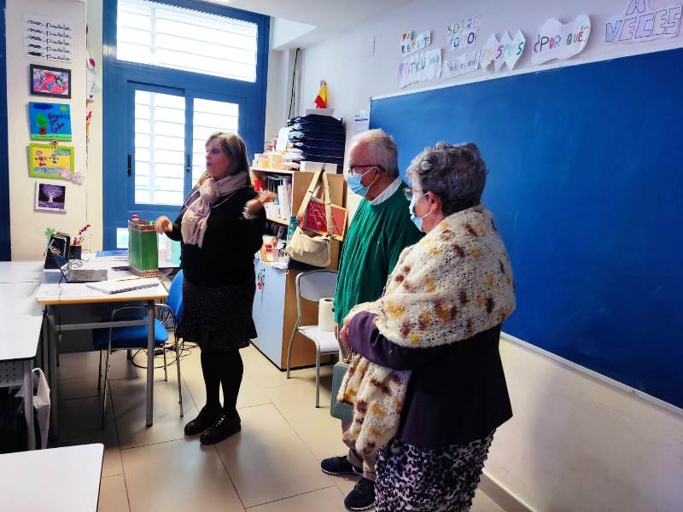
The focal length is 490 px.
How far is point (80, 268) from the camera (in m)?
2.63
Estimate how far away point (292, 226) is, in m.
3.33
